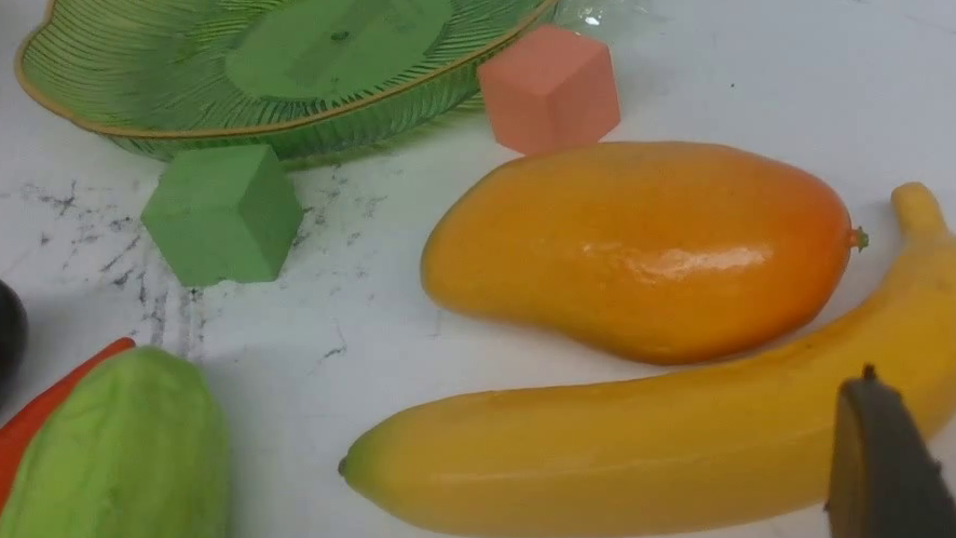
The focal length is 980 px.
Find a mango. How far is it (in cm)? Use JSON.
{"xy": [637, 245], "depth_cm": 25.7}
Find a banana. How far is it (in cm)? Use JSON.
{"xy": [659, 440], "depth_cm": 22.7}
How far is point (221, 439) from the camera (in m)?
0.27
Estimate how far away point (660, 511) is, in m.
0.23
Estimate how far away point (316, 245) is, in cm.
35.5
